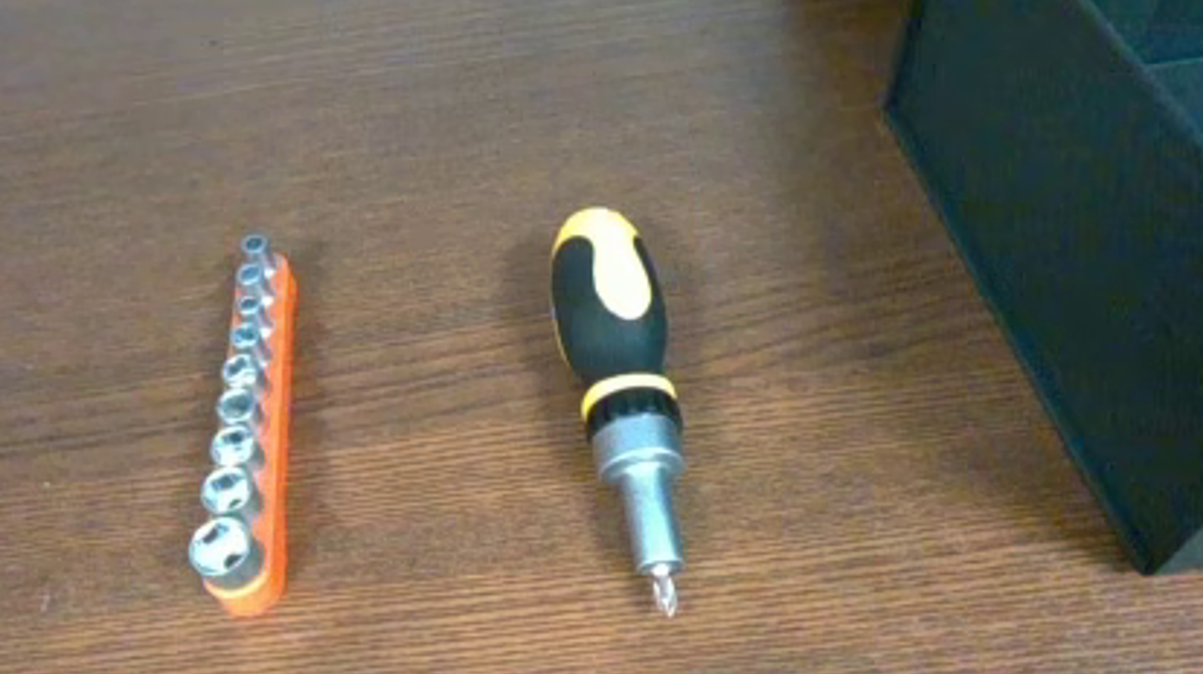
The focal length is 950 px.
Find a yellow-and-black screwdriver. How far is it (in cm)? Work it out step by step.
Position in the image: (608, 303)
Edge pixels: (585, 420), (674, 403)
Span in pixels = sqrt((674 - 585)^2 + (420 - 403)^2) = 91 px
Physical span: about 2.2 cm
Distance = focal length * physical span / span in pixels = 950 * 2.2 / 91 = 23.0 cm
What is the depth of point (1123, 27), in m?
0.299
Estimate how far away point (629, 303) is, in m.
0.246
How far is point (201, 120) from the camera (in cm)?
36.4
